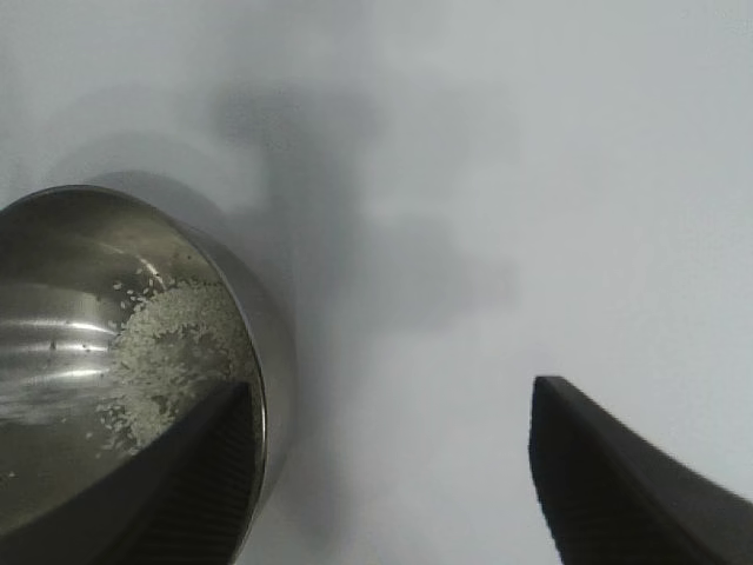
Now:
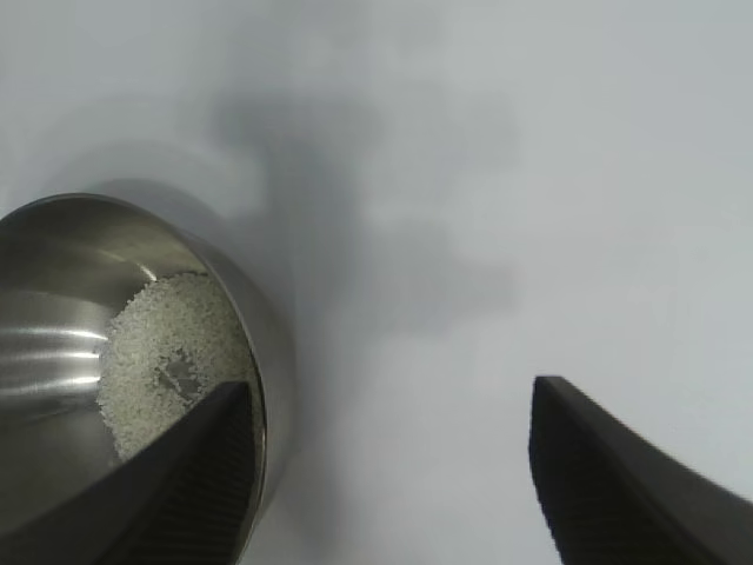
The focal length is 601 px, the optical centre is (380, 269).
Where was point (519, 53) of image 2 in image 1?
[523, 45]
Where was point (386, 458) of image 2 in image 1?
[387, 452]
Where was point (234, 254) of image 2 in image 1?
[235, 248]
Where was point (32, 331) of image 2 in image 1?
[32, 323]
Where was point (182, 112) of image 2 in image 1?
[184, 104]
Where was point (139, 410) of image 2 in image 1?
[140, 403]
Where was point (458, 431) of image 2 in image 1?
[459, 426]
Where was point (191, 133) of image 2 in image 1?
[192, 126]
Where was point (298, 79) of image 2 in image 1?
[300, 71]
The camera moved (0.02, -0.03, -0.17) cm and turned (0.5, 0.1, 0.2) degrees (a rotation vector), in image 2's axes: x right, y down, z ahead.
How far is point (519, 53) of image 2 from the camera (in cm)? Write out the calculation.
Same point in image 1: (523, 45)
Lens distortion: small
Corrected for the turn = (523, 45) rotated by (-0.5, -0.1, -0.2) degrees = (521, 51)
Shift in x = 521 - 519 = 2 px, too small to triangulate
Depth ~ 29.5 cm
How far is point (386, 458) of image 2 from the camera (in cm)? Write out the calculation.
Same point in image 1: (387, 452)
Lens distortion: small
Corrected for the turn = (387, 452) rotated by (-0.5, -0.1, -0.2) degrees = (387, 458)
Shift in x = 387 - 386 = 1 px, too small to triangulate
Depth ~ 30.1 cm
